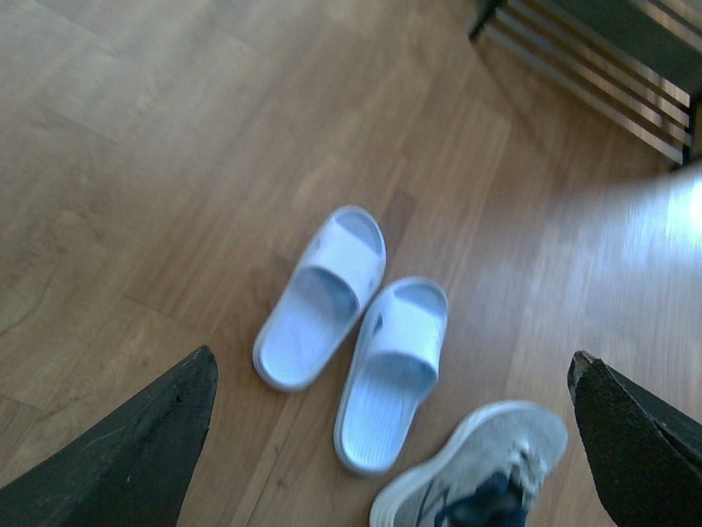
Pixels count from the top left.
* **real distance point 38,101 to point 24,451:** 40.1 cm
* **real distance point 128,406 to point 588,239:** 73.4 cm
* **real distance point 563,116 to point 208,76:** 58.5 cm
